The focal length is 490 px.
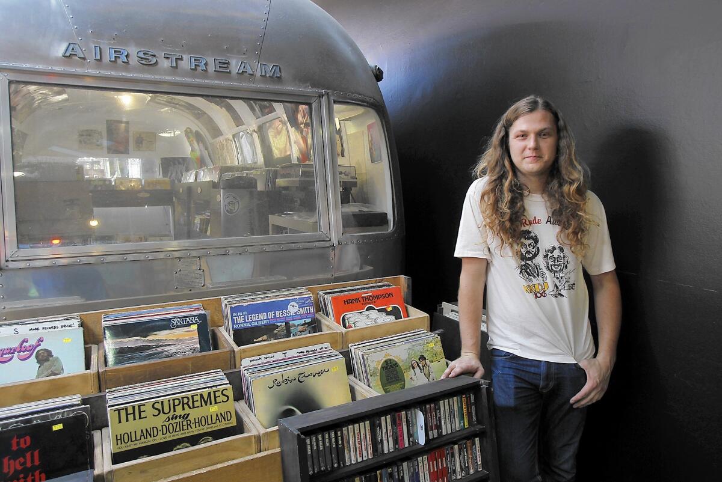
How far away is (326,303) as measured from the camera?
9.10 ft

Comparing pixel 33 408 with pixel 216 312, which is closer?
pixel 33 408

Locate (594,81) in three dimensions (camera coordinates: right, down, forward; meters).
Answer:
(1.24, -0.85, 2.64)

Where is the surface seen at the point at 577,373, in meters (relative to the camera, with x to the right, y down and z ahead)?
(0.85, 0.52, 1.94)

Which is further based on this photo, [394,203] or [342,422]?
[394,203]

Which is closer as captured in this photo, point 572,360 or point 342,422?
point 342,422

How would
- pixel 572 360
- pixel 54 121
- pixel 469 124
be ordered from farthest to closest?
1. pixel 469 124
2. pixel 54 121
3. pixel 572 360

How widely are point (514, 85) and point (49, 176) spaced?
2797mm

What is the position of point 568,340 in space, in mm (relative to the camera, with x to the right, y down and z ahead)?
(812, 389, 1935)

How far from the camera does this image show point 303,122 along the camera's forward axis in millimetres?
3139

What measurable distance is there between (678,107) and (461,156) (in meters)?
1.80

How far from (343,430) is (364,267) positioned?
5.86 ft

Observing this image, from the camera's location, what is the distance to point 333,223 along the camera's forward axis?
319 centimetres

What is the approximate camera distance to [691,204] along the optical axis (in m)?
2.20

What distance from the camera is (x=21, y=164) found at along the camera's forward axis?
2.49 m

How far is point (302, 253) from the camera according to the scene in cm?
310

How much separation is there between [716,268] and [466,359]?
3.87 feet

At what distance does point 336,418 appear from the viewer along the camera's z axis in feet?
5.17

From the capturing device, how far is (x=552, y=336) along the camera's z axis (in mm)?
1915

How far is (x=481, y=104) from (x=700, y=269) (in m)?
1.91

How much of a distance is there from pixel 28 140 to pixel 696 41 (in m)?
3.19

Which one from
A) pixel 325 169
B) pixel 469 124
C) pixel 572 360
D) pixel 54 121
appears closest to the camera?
pixel 572 360

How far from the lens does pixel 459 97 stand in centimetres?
385
